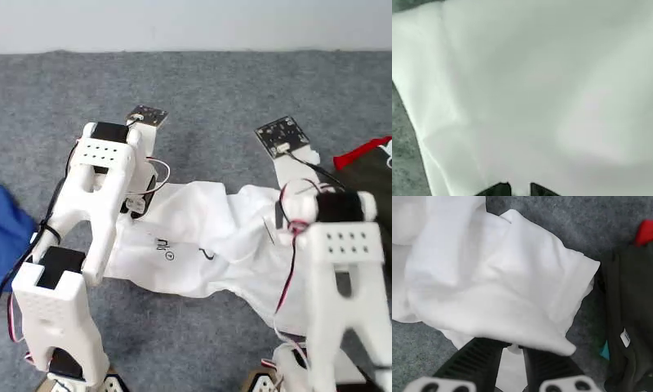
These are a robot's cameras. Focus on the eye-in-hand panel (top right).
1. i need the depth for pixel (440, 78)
It's roughly 13 centimetres from the lens.
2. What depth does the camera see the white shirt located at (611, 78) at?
The depth is 14 centimetres.
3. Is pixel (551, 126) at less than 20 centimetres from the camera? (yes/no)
yes
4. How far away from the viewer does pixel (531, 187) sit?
Somewhere near 13 centimetres.
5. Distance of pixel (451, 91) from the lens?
About 14 centimetres.
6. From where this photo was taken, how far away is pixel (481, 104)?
About 14 centimetres.
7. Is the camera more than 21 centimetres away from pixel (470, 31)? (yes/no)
no
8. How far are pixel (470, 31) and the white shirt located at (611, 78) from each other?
It's about 5 centimetres.
